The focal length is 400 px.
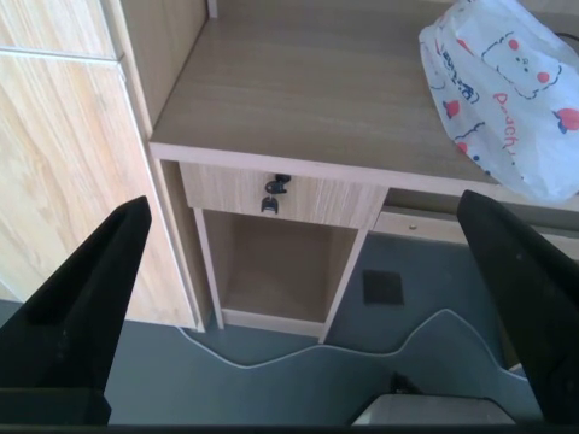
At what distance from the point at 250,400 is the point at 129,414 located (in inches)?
12.22

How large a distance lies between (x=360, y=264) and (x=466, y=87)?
84.4cm

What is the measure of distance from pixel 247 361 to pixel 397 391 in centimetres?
40.5

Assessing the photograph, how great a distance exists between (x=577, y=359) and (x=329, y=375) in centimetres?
109.1

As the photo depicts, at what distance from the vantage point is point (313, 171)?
1.756 ft

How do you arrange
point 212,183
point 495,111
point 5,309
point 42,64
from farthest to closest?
point 5,309, point 212,183, point 495,111, point 42,64

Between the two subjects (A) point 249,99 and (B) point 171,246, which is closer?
(A) point 249,99

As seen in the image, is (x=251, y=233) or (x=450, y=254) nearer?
(x=251, y=233)

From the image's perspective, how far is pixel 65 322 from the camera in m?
0.080

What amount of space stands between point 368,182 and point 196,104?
0.271 meters

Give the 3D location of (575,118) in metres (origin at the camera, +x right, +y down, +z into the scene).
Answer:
(0.309, -0.106, 0.450)

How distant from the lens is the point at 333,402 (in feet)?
3.448

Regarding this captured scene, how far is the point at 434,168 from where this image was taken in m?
0.545

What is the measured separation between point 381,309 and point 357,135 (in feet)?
2.613

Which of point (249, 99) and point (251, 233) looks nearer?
point (249, 99)

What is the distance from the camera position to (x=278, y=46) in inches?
27.05

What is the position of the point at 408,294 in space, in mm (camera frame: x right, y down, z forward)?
(372, 248, 1273)

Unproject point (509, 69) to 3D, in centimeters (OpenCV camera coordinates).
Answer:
(25.2, -17.0, 47.4)

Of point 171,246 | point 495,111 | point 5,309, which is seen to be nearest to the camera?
point 495,111

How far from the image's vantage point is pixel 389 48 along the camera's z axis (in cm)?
71.8

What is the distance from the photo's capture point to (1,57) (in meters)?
0.416

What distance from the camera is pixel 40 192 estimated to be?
601 millimetres

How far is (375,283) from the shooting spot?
1.280 meters
